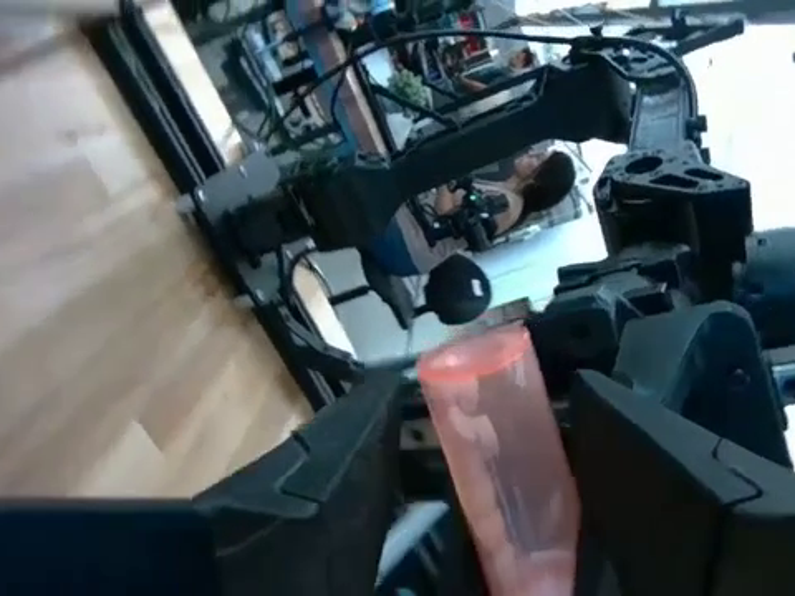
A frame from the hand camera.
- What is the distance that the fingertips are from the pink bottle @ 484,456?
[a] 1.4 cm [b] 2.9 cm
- a
